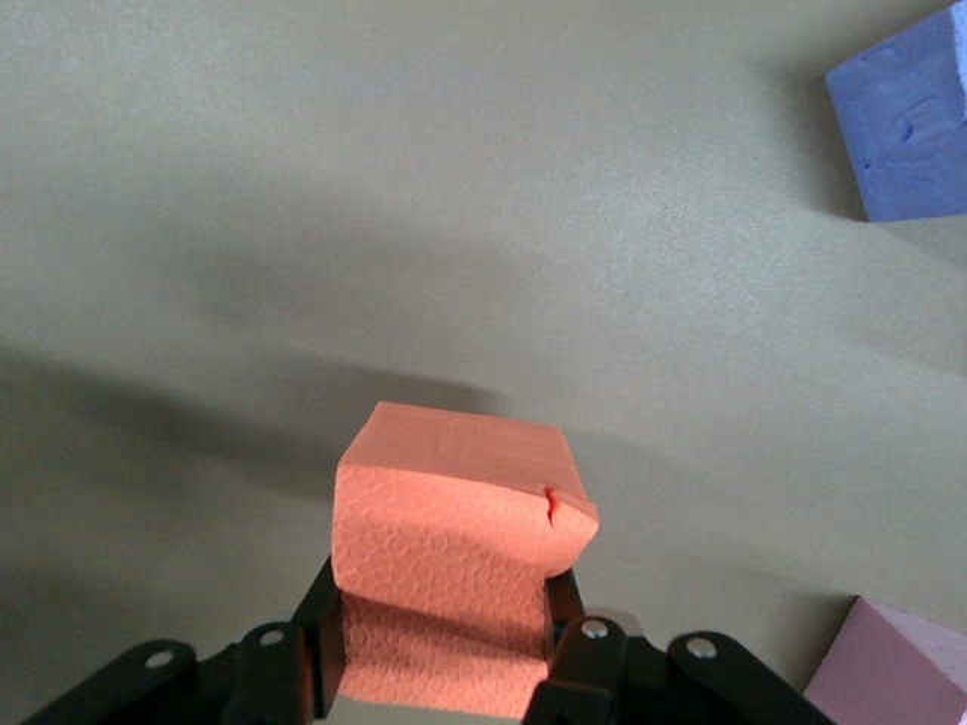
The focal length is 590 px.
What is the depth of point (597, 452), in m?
0.24
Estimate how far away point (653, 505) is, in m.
0.25
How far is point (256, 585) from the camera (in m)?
0.26
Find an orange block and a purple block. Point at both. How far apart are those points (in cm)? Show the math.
Orange block: at (454, 550), depth ≈ 13.1 cm
Purple block: at (905, 111), depth ≈ 18.2 cm
Offset across the image ≈ 18.5 cm
Depth offset = 18.2 - 13.1 = 5.1 cm
Distance = √(offset across the image² + depth offset²) = √(18.5² + 5.1²) = 19.2 cm
